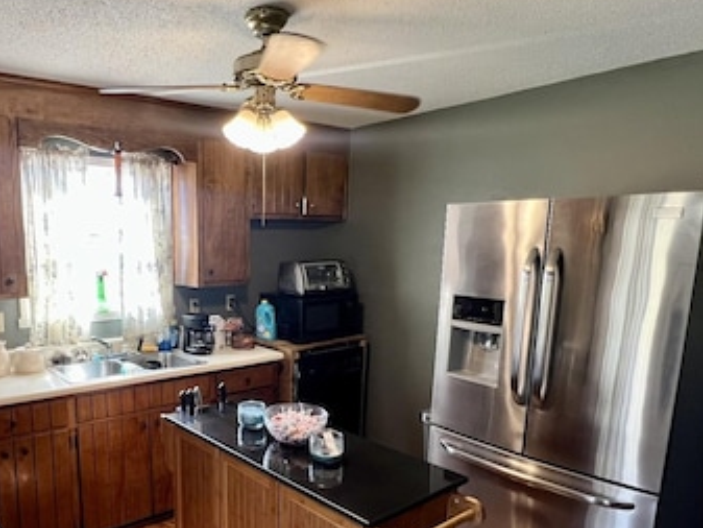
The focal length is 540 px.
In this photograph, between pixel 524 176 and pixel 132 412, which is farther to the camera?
pixel 524 176

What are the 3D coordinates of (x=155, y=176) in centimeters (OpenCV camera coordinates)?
(-124, -54, 329)

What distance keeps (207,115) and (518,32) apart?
1.74 meters

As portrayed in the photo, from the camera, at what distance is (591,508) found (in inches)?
88.2

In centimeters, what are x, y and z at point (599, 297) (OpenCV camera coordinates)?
(87, 15, 228)

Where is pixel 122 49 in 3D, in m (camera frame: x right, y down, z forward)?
(-0.98, -0.90, 2.25)

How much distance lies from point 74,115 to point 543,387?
256cm

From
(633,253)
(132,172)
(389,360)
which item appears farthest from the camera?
(389,360)

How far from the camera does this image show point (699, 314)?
2.21 m

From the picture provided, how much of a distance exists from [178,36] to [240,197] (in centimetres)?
143

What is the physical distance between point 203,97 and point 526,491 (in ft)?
8.44

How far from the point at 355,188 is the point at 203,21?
2212 millimetres

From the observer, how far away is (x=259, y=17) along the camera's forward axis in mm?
1975

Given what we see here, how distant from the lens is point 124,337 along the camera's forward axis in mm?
3141

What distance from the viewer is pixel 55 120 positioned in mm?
2633

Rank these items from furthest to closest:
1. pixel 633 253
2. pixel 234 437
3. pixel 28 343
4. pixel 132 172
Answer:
pixel 132 172, pixel 28 343, pixel 633 253, pixel 234 437

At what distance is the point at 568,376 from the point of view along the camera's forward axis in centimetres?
233

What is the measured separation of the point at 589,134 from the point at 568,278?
3.63 feet

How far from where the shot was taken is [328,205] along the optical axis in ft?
13.3

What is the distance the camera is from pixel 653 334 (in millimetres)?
2171

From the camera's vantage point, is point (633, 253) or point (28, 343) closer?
point (633, 253)

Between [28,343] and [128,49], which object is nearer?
[128,49]

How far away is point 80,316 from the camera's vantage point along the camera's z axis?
2948 millimetres
